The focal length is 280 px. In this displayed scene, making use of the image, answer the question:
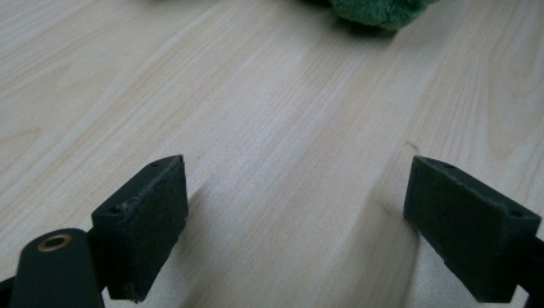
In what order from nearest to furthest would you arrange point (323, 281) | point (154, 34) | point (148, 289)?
point (148, 289) < point (323, 281) < point (154, 34)

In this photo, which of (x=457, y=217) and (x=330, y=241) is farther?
(x=330, y=241)

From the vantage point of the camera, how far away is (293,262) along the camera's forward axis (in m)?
0.095

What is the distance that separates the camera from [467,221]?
0.065 m

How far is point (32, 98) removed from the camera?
12.8 cm

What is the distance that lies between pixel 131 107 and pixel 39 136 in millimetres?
39

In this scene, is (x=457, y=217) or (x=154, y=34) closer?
(x=457, y=217)

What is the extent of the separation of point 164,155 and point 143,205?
0.053 m

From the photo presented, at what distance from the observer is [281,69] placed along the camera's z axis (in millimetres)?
137

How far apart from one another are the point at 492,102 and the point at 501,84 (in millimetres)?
14

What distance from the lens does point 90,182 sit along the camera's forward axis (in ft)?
0.357

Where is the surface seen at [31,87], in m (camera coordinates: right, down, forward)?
(-0.114, -0.031, 0.131)

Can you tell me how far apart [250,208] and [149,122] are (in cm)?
6.0

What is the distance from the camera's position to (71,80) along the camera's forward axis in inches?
5.25

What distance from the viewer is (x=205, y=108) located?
0.412 ft

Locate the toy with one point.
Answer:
[379, 9]

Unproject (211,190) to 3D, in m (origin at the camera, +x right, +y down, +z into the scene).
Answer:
(-0.024, 0.014, 0.108)

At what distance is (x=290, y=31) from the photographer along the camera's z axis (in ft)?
0.492
